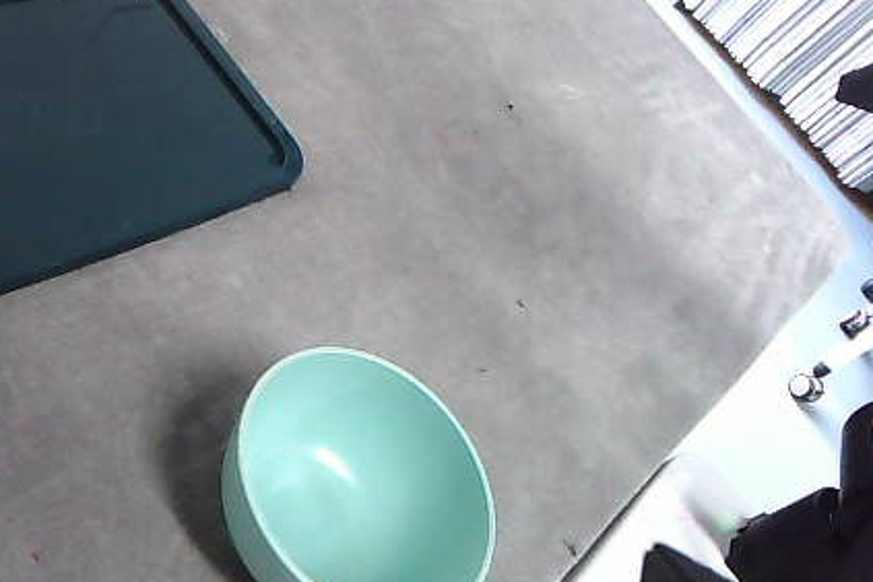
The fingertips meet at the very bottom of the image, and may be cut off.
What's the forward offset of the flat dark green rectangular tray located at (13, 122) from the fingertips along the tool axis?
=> About 34.9 centimeters along the axis.
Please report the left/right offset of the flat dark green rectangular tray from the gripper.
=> I'd say 13.6 centimeters left.
